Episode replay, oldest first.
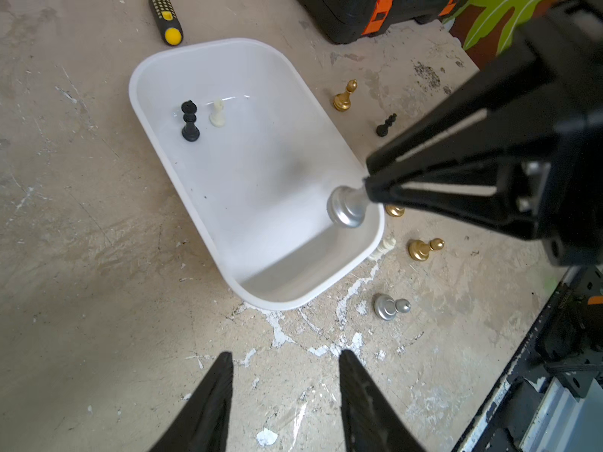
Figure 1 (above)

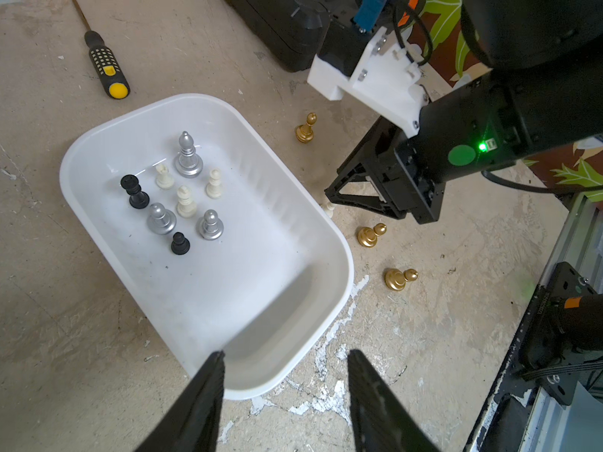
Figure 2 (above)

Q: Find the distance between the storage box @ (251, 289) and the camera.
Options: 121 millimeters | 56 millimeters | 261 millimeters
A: 261 millimeters
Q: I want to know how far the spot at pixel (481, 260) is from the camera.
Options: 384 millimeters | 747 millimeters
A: 384 millimeters
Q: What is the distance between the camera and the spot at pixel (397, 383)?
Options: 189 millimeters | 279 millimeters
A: 279 millimeters
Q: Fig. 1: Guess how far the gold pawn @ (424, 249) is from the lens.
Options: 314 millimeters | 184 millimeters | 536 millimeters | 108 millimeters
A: 314 millimeters
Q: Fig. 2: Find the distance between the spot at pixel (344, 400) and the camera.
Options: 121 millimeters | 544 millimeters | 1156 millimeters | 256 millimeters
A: 256 millimeters
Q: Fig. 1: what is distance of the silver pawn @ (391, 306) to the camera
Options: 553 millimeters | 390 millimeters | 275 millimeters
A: 275 millimeters
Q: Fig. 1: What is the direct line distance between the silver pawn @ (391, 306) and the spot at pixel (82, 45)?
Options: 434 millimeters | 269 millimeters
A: 434 millimeters
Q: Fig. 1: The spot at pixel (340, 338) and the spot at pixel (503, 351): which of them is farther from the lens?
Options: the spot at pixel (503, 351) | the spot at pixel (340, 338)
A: the spot at pixel (503, 351)
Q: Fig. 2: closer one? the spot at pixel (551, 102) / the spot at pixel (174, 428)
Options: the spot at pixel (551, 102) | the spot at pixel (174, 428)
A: the spot at pixel (174, 428)
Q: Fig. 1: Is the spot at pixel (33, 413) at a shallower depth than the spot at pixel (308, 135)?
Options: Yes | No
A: Yes
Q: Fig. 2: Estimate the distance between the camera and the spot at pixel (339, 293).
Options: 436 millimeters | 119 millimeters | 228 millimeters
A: 228 millimeters
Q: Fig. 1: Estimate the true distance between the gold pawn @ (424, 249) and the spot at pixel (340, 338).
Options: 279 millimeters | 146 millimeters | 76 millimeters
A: 146 millimeters
